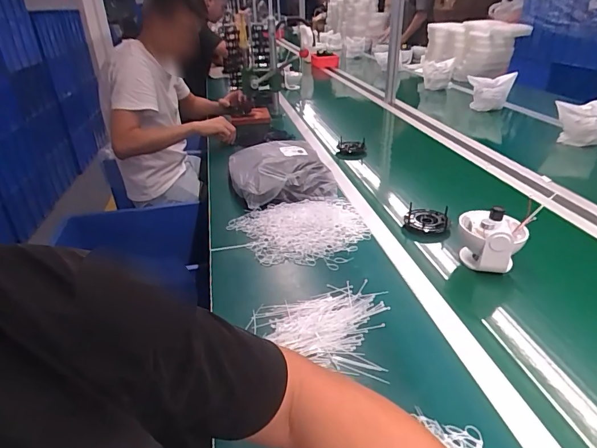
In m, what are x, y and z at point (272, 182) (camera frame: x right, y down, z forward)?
(-0.063, -0.102, 0.989)

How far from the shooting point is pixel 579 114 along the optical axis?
1282mm

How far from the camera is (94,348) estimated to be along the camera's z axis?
232 mm

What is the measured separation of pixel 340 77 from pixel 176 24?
4.877ft

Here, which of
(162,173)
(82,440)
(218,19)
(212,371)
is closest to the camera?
(82,440)

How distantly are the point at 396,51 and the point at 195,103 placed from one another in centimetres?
135.8

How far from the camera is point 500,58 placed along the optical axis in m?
2.275

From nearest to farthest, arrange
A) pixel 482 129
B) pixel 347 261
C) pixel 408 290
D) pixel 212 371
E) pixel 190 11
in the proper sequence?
pixel 212 371, pixel 408 290, pixel 347 261, pixel 190 11, pixel 482 129

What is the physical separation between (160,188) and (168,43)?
0.496 meters

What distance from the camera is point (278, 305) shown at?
2.238ft

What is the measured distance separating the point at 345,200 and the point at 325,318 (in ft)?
1.373

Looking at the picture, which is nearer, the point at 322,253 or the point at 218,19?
the point at 322,253

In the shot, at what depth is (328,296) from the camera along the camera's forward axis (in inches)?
27.25

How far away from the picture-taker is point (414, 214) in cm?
91.9

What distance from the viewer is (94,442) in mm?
219

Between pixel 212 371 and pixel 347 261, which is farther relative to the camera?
pixel 347 261

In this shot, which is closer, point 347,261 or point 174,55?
point 347,261

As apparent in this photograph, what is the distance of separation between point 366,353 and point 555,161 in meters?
1.231

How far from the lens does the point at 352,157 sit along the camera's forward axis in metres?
1.290

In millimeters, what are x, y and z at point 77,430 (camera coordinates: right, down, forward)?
(-117, 109, 213)

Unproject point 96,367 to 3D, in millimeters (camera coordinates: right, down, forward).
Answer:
(-114, 82, 229)

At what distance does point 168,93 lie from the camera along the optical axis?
55.39 inches

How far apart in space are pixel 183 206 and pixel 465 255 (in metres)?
1.015
